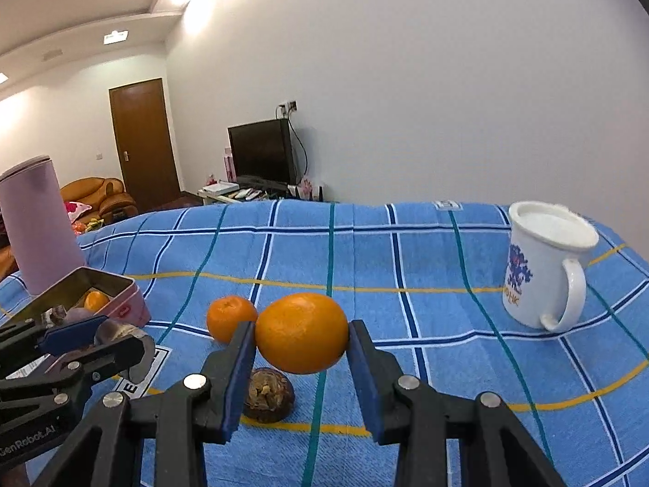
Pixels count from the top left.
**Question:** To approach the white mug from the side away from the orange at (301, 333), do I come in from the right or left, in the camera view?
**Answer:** right

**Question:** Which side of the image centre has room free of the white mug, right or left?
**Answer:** left

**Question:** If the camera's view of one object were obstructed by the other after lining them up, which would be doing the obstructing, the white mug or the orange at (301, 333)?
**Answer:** the orange

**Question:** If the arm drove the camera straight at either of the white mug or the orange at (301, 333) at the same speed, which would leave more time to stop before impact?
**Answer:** the white mug

